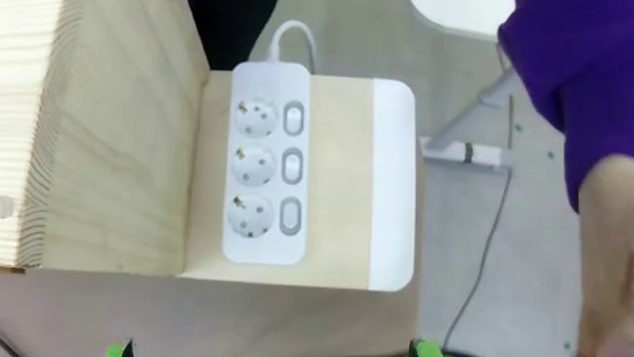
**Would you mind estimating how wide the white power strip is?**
Approx. 68 mm

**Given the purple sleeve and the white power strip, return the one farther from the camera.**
The white power strip

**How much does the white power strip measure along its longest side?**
Approx. 177 mm

